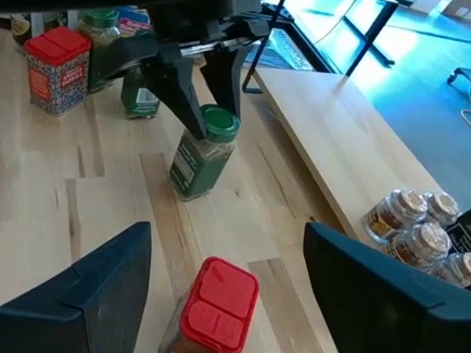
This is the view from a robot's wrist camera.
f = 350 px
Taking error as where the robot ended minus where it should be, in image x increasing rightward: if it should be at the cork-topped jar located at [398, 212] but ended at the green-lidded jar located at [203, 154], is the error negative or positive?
Negative.
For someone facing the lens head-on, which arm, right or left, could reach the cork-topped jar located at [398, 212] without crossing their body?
Left.
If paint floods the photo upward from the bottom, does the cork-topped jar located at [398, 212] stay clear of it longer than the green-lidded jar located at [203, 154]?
No.
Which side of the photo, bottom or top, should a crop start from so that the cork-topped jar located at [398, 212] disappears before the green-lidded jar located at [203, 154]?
Bottom.
